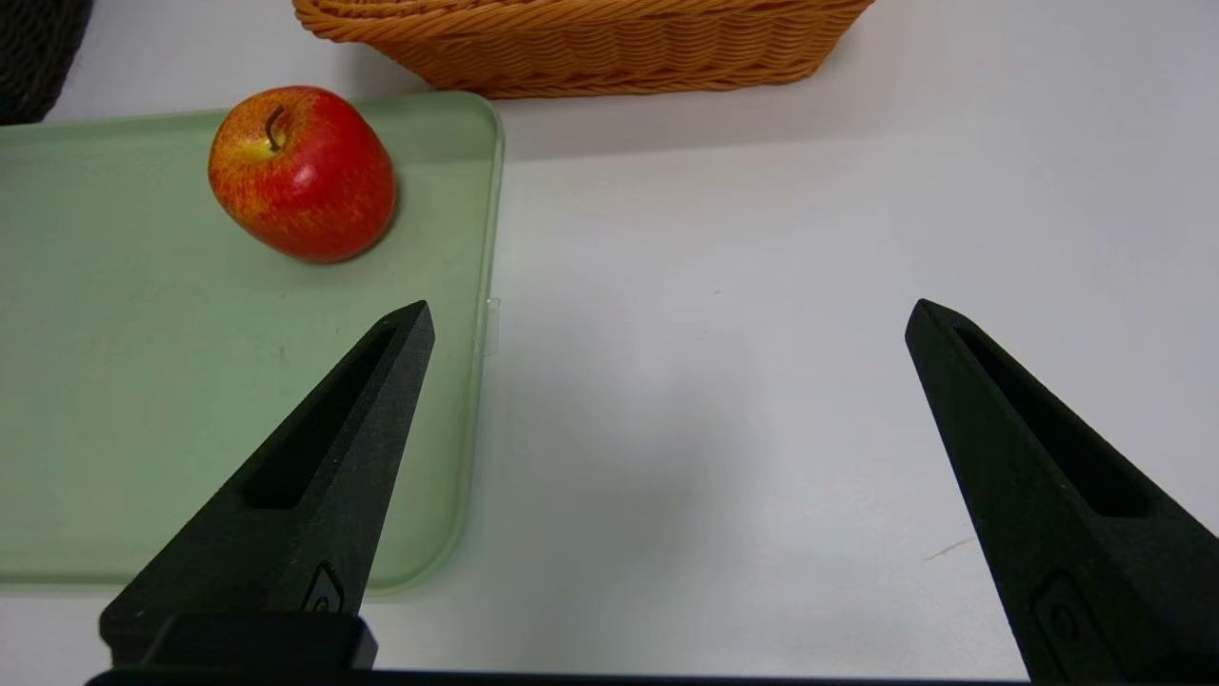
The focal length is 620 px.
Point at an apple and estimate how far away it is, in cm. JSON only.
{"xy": [298, 163], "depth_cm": 26.8}
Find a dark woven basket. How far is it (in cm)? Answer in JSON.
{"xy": [35, 63], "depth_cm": 39.0}
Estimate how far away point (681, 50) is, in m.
0.307
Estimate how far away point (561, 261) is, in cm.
31.4
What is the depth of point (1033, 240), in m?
0.289
